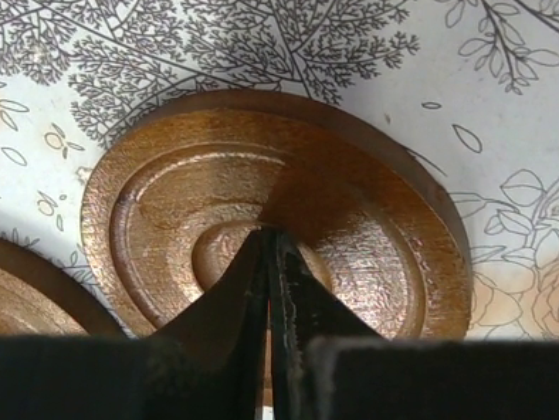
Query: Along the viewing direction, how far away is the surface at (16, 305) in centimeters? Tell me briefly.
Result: 20cm or so.
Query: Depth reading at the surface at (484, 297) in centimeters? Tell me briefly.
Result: I'd say 15cm.
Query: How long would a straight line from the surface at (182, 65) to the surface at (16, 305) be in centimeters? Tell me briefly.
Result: I get 12cm.
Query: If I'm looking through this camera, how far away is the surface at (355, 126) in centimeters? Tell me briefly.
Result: Approximately 13cm.
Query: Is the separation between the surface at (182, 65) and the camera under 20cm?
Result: Yep
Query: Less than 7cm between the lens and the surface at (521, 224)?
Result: Nope
